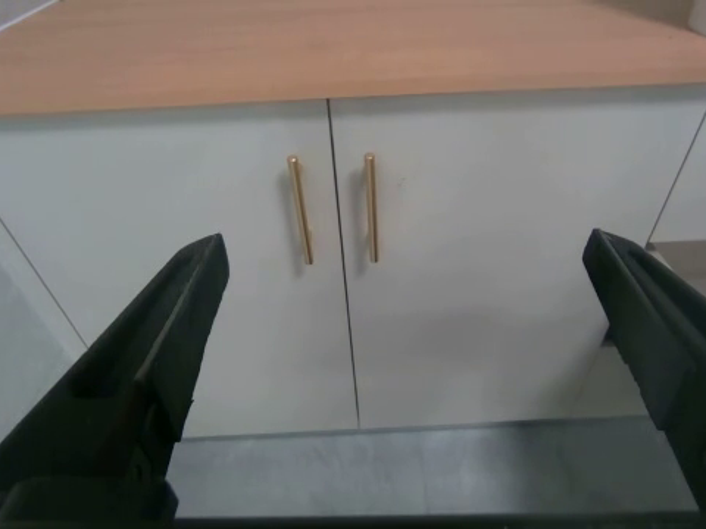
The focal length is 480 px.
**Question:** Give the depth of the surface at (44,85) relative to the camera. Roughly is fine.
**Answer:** Approximately 46 cm.

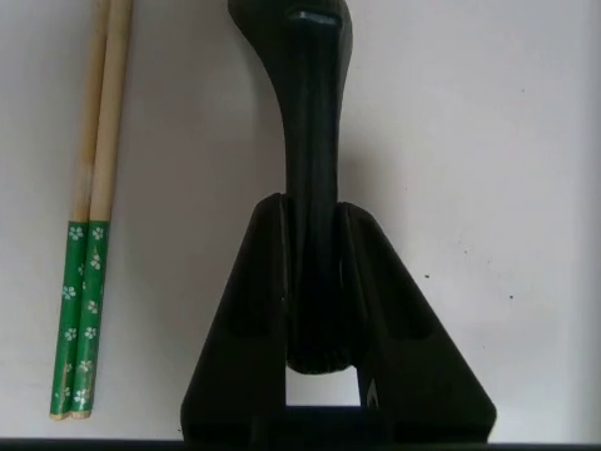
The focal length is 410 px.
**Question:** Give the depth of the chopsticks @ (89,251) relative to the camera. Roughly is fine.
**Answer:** Approximately 16 cm.

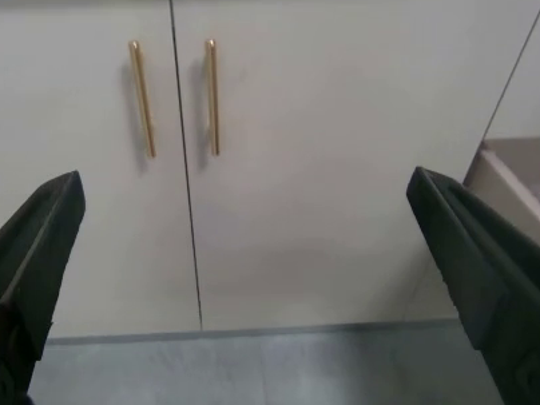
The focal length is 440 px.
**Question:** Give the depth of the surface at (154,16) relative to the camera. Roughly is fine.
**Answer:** Approximately 43 cm.

